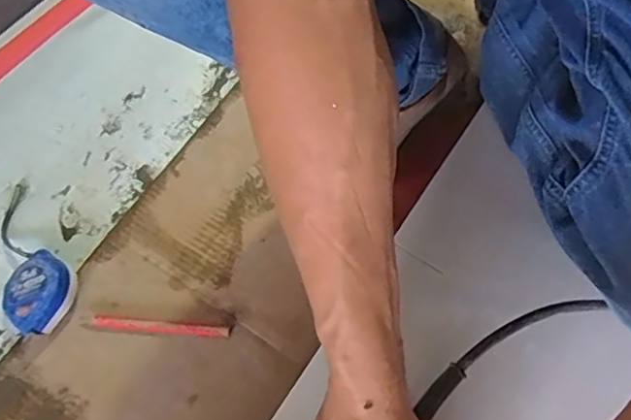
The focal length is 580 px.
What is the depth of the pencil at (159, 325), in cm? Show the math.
Edges: (89, 321), (230, 333)
Physical size parallel to the image plane ≈ 13.2 cm
Size in pixels = √((230 - 89)² + (333 - 321)²) = 142 px
Distance = focal length × physical size / size in pixels = 580 × 13.2 / 142 = 53.9 cm
